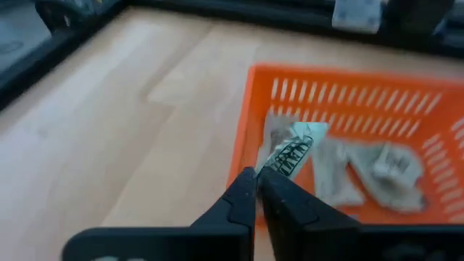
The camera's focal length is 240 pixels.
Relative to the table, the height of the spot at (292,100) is 1.3in.
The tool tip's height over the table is 2.4in.
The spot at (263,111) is 0.9in above the table.
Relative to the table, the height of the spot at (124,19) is 0.0in.
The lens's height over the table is 6.3in.
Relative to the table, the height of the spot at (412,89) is 1.9in.
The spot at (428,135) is 0.7in above the table.
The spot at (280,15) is 0.6in above the table.
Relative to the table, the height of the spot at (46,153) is 0.0in.
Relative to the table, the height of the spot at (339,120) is 0.7in.
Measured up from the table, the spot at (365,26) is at 0.8in.
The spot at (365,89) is 1.8in above the table.
